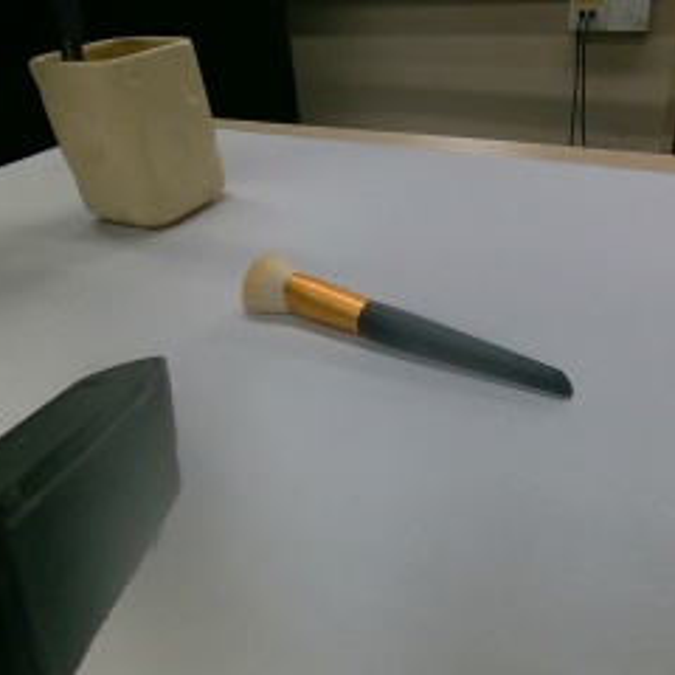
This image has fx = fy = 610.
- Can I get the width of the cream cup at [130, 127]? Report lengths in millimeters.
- 97 millimeters
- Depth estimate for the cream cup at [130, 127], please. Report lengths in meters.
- 0.374 meters
